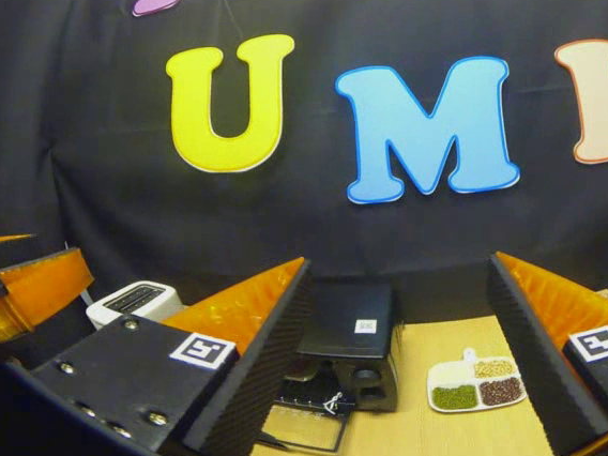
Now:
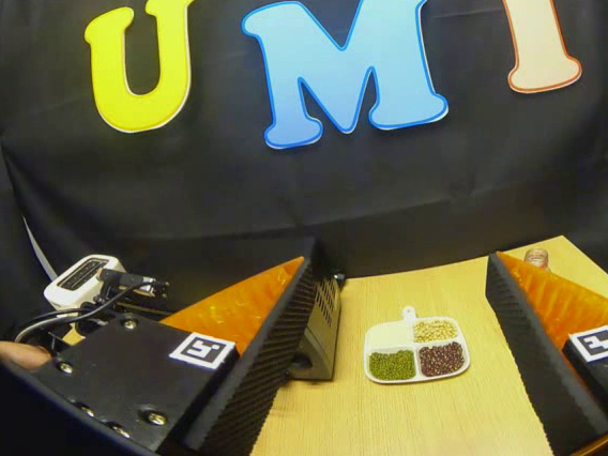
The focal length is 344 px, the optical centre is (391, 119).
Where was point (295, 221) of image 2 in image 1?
[367, 269]
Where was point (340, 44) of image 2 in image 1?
[428, 112]
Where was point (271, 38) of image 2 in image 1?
[363, 99]
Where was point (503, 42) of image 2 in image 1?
[571, 116]
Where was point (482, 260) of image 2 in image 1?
hidden
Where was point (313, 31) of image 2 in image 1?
[403, 97]
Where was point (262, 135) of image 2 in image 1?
[345, 190]
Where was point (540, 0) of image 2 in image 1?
[604, 78]
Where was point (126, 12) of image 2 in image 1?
[215, 53]
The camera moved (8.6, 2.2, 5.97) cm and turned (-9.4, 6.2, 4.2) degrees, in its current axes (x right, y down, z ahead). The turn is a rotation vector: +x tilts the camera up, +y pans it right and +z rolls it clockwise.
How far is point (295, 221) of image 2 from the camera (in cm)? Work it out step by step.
Same point in image 1: (367, 269)
Lens distortion: too large to triangulate
Depth ≈ 63.2 cm
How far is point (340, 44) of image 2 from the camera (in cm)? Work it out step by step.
Same point in image 1: (428, 112)
Lens distortion: too large to triangulate
Depth ≈ 59.0 cm
